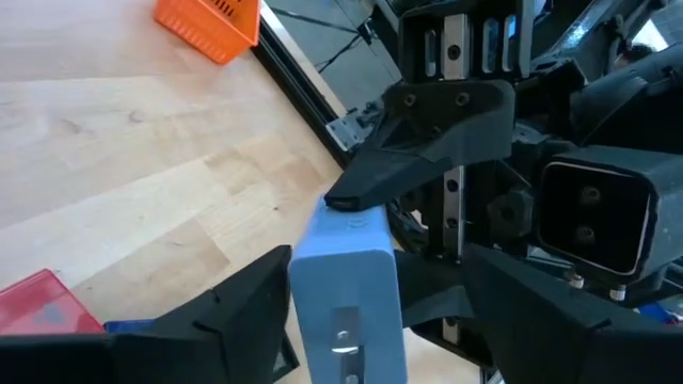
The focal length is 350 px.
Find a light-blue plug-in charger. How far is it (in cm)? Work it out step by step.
Location: (343, 265)
Edge pixels: (294, 298), (397, 288)
Apparent size = √((397 - 294)² + (298 - 288)²) = 103 px
True size ≈ 2.7 cm
Distance from the camera = focal length · true size / apparent size = 350 · 2.7 / 103 = 9.2 cm
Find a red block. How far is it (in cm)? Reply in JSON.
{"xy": [41, 309], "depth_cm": 16.1}
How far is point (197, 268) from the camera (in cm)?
26.7
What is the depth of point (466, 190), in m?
0.167
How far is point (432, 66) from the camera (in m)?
0.165
